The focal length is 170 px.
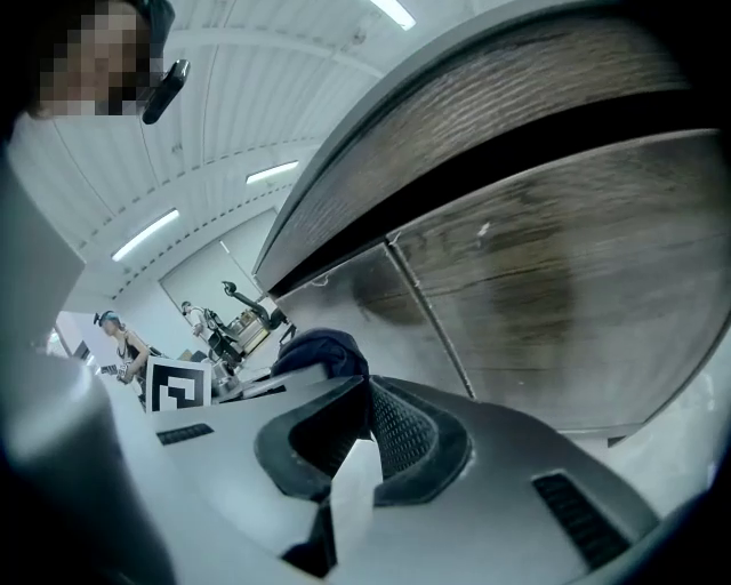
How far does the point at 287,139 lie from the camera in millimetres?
2398

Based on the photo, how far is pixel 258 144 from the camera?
202.5 centimetres

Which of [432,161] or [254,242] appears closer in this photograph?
[432,161]

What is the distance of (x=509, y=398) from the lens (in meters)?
0.183

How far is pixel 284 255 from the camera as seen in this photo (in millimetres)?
236

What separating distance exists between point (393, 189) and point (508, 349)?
17.9 cm

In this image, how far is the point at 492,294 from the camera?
118 millimetres

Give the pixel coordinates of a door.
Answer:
[571,297]

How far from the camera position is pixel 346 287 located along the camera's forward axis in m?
0.213

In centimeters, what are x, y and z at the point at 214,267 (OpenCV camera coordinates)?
(-346.7, -50.4, 310.5)

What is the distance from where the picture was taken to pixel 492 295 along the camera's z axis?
0.389 feet

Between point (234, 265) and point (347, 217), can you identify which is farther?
point (234, 265)

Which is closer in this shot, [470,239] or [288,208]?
[470,239]

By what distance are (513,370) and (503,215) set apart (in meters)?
0.174

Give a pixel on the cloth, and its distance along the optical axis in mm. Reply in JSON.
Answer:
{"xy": [326, 351], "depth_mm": 195}

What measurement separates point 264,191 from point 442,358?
199.37 inches

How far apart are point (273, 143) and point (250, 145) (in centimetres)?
46.8

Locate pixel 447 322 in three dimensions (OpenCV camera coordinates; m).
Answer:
(0.079, 0.033, 0.164)

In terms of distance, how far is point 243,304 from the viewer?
11.208 ft
